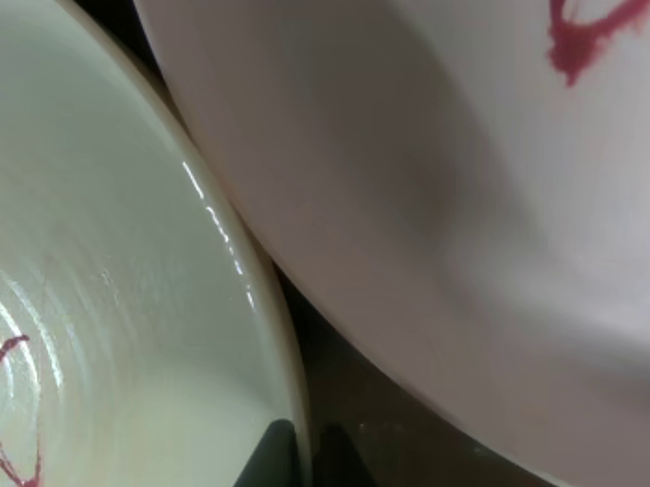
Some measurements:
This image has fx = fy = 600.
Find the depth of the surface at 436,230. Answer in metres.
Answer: ~0.098 m
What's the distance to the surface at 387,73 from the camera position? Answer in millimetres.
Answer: ~94 mm
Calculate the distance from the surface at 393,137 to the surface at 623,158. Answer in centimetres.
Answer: ~3.4 cm
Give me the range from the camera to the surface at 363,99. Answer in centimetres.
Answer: ~9.5 cm
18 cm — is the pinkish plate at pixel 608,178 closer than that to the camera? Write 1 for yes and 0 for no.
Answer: 1
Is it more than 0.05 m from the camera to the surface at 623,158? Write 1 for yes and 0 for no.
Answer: 1
